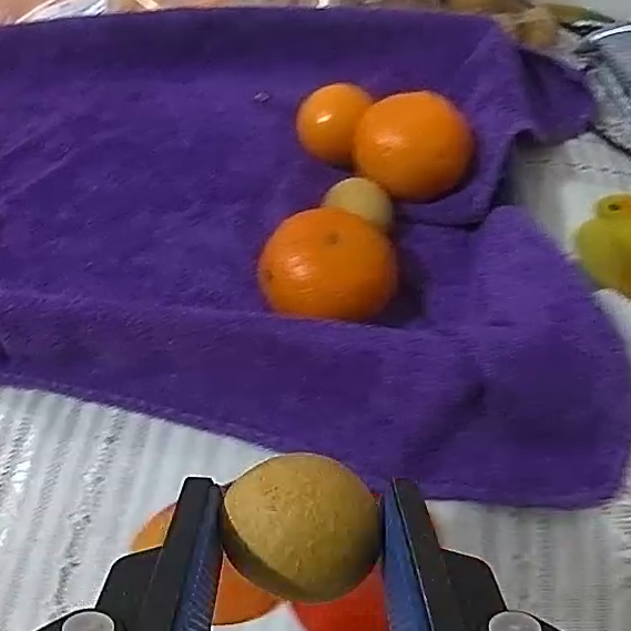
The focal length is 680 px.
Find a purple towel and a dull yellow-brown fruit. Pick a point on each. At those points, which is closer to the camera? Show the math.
Purple towel: pixel (123, 183), depth ≈ 27.7 cm
Dull yellow-brown fruit: pixel (302, 523), depth ≈ 10.1 cm
Comparison: 10.1 < 27.7
Closer: dull yellow-brown fruit
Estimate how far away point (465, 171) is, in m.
0.234
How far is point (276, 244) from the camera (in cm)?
20.8
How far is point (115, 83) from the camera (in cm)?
33.9
